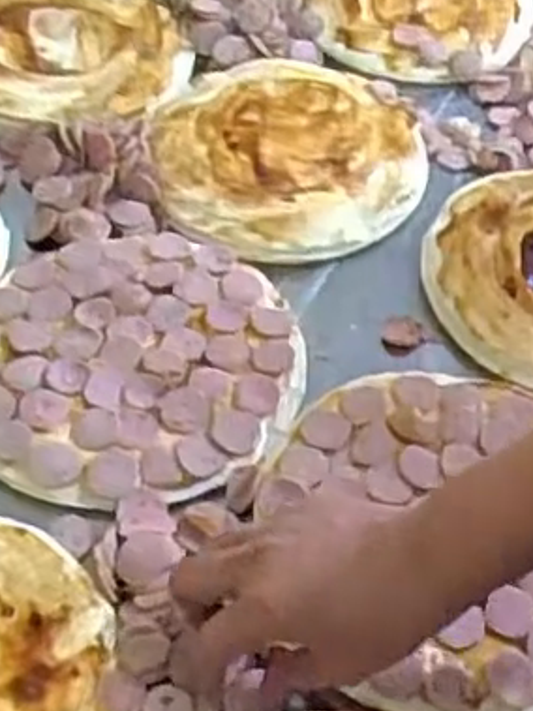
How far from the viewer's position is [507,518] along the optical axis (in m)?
0.46

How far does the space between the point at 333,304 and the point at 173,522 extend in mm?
195

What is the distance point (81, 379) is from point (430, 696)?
258 mm

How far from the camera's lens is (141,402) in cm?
62.1

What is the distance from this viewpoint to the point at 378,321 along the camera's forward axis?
0.70 m

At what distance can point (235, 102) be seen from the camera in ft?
2.65

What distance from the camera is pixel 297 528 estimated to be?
48.5 centimetres

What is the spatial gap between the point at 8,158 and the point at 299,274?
22.7cm

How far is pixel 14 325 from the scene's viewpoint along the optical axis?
66.3cm

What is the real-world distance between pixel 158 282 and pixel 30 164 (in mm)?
162

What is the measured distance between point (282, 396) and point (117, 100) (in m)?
0.31

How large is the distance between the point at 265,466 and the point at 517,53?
46.4cm

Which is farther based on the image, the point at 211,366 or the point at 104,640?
the point at 211,366

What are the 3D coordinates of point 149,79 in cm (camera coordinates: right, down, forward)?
(-9.1, -21.4, 84.5)

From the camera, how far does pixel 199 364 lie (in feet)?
2.09

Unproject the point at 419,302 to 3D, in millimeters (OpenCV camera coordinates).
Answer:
(101, -35, 713)

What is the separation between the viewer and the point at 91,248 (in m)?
0.71

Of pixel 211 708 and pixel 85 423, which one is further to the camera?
pixel 85 423

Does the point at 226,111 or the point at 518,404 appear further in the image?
the point at 226,111

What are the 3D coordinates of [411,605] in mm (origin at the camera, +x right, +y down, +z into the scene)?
(61, 105, 461)

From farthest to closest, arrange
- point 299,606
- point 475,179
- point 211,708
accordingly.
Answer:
point 475,179, point 211,708, point 299,606

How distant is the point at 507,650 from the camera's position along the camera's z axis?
53.1 centimetres

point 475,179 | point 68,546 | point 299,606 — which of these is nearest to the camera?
point 299,606
